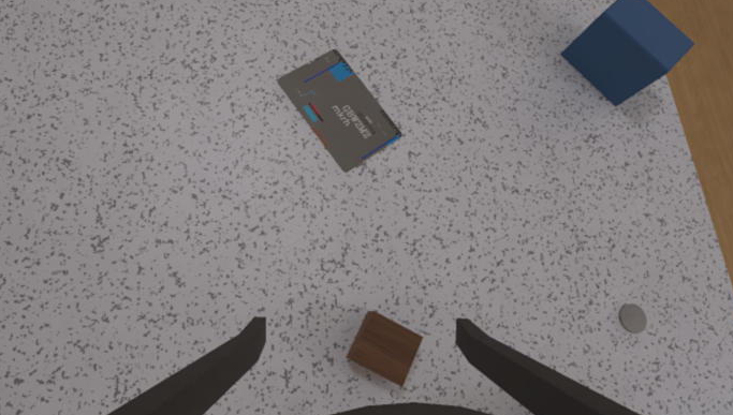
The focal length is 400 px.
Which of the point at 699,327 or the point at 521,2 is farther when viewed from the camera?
the point at 521,2

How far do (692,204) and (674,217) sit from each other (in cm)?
2.2

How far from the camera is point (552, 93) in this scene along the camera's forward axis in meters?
0.34

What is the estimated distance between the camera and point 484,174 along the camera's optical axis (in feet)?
1.00

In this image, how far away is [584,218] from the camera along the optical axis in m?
0.31

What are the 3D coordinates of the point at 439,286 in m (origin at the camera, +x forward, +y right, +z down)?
(0.275, 0.048, 0.054)

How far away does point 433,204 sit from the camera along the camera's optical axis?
0.29 metres

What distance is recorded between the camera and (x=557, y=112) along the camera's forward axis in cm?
33.4

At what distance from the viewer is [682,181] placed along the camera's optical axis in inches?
13.35

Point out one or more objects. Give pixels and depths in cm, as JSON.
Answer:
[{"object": "card", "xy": [339, 109], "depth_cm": 29.5}, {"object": "block", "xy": [384, 347], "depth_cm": 23.7}, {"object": "coin", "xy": [632, 317], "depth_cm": 29.5}]

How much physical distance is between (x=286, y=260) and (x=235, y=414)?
9.5 centimetres

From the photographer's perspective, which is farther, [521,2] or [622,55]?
[521,2]

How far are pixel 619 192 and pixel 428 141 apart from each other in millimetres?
154

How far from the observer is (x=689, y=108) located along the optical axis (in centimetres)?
134.3

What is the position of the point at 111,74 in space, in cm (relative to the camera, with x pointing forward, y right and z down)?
(26.9, -17.6, -9.1)

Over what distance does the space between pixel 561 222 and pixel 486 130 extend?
88 millimetres

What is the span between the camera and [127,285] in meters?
0.23
